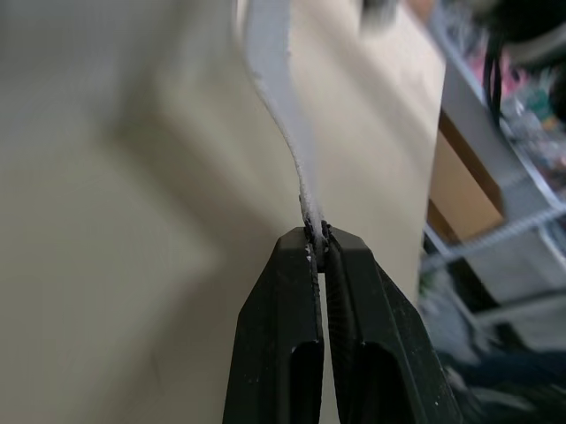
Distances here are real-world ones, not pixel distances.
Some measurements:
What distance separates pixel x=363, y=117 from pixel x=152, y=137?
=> 5.4 inches
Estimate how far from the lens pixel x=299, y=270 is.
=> 2.8 inches
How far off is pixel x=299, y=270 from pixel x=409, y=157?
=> 6.9 inches
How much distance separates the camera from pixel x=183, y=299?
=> 3.4 inches
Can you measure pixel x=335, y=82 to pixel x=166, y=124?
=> 5.0 inches
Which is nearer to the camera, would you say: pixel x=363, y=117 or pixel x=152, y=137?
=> pixel x=152, y=137
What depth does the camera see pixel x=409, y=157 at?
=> 8.7 inches
